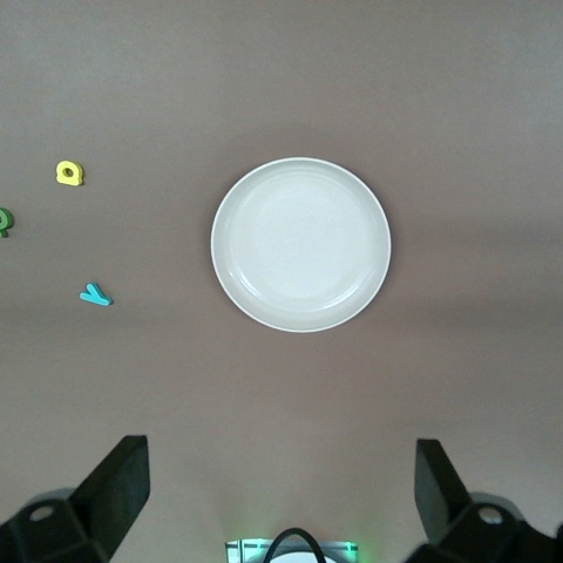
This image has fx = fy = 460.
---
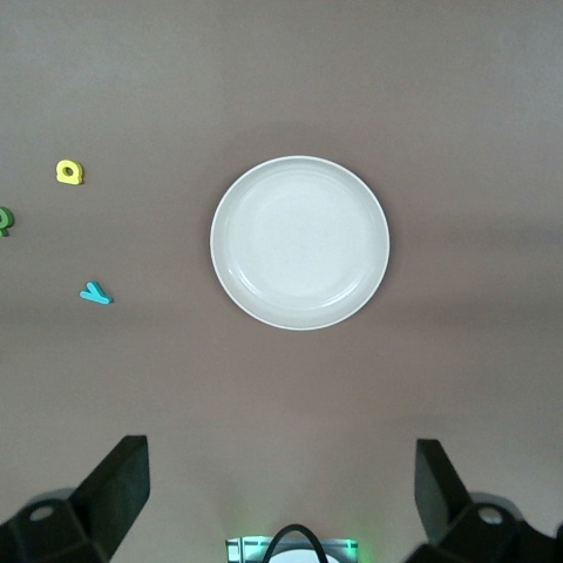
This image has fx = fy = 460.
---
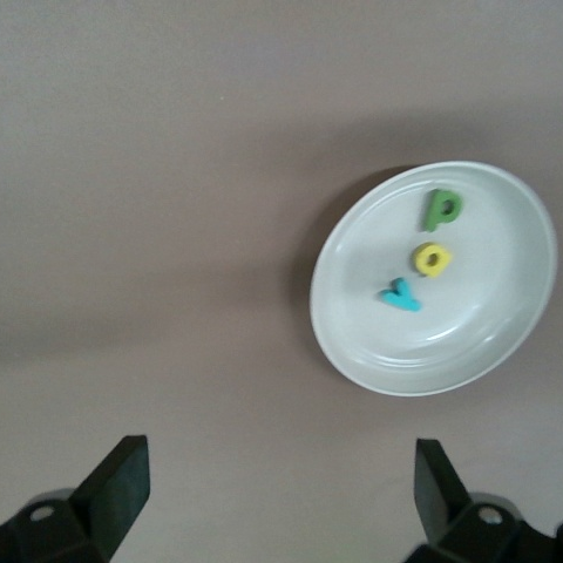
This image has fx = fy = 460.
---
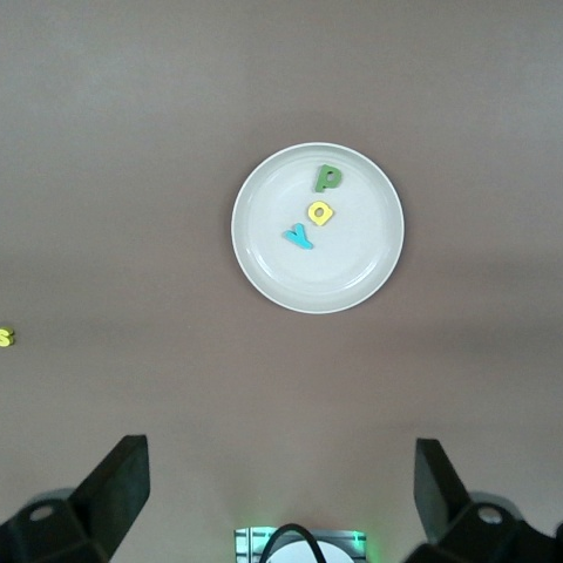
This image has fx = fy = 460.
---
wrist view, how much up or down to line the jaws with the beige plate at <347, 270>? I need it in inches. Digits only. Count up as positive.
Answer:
1.2
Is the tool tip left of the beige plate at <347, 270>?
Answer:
Yes
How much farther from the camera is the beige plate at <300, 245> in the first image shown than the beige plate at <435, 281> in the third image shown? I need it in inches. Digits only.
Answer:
5.8
